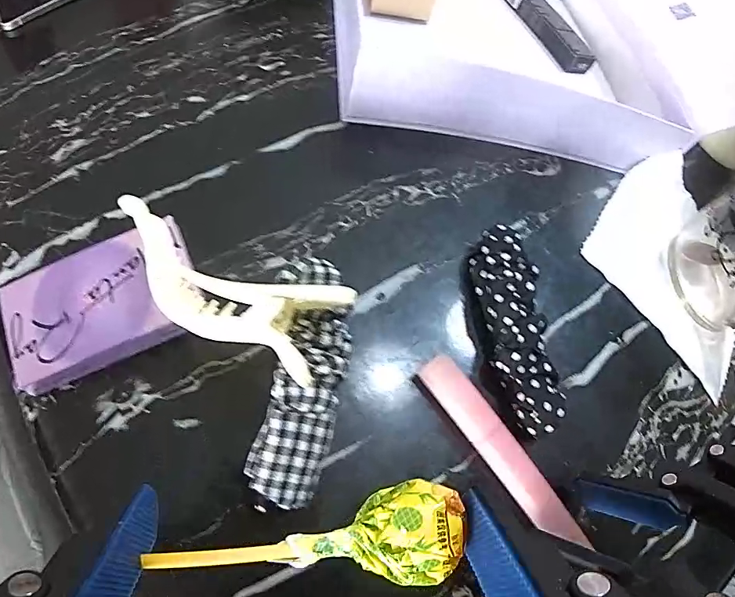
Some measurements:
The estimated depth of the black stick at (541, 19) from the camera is 32 centimeters.
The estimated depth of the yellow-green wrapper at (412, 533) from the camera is 10 centimeters.
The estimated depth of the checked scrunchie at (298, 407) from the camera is 17 centimeters.
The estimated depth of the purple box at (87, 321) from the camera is 17 centimeters.
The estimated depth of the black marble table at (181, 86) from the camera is 25 centimeters.
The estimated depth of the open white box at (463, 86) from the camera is 23 centimeters.
